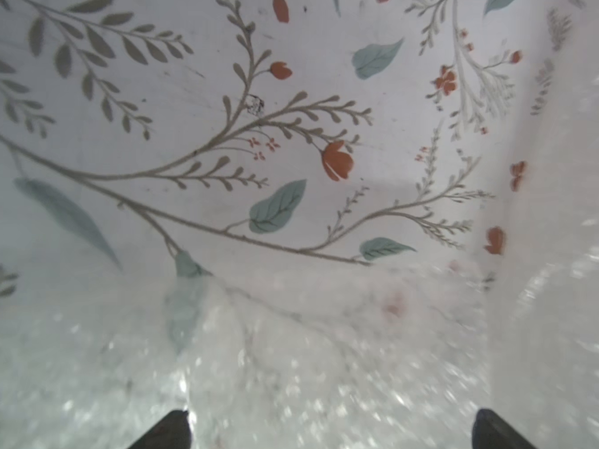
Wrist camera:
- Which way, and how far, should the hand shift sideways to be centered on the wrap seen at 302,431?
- 1.7cm to the left.
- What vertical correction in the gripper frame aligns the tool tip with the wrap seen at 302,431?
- 4.4cm down.
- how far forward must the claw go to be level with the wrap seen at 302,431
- 2.8cm.
